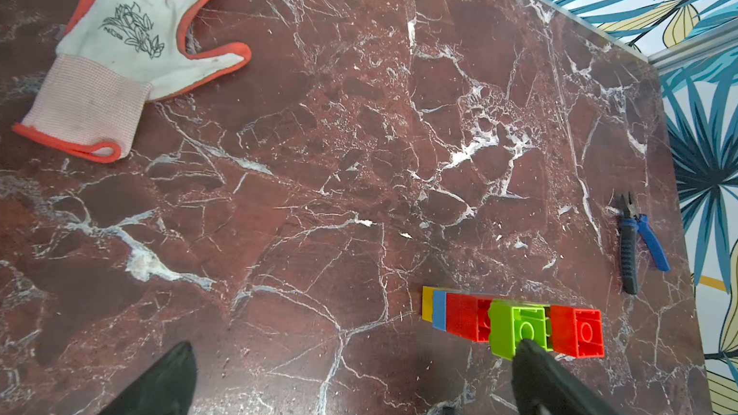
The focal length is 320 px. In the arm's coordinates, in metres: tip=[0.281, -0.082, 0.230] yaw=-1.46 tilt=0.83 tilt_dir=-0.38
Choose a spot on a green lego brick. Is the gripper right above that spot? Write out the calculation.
Green lego brick: pixel (516, 323)
Going straight down, the gripper lands at: (241, 289)
Error right in the picture: about 0.170 m
Error up in the picture: about -0.017 m
Picture right, in the arm's axes = (cos(yaw), sin(yaw)) = (cos(-1.46), sin(-1.46)) = (0.111, -0.994)
Picture up, in the arm's axes = (-sin(yaw), cos(yaw)) = (0.994, 0.111)
Move = error right * picture right + error up * picture up = 0.170 * (0.111, -0.994) + (-0.017) * (0.994, 0.111) = (0.002, -0.171) m
Goal = tip + move = (0.281, -0.082) + (0.002, -0.171) = (0.283, -0.253) m
Length of the move = sqrt(0.002^2 + (-0.171)^2) = 0.171 m
Lined up (within 0.02 m)? 0.171 >= 0.02, so no
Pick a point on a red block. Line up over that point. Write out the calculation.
Red block: pixel (574, 323)
Going straight down, the gripper lands at: (241, 289)
Error right in the picture: about 0.215 m
Error up in the picture: about -0.019 m
Picture right, in the arm's axes = (cos(yaw), sin(yaw)) = (cos(-1.46), sin(-1.46)) = (0.111, -0.994)
Picture up, in the arm's axes = (-sin(yaw), cos(yaw)) = (0.994, 0.111)
Move = error right * picture right + error up * picture up = 0.215 * (0.111, -0.994) + (-0.019) * (0.994, 0.111) = (0.005, -0.216) m
Goal = tip + move = (0.281, -0.082) + (0.005, -0.216) = (0.286, -0.298) m
Length of the move = sqrt(0.005^2 + (-0.216)^2) = 0.216 m
Lined up before the move (within 0.02 m)? 0.216 >= 0.02, so no
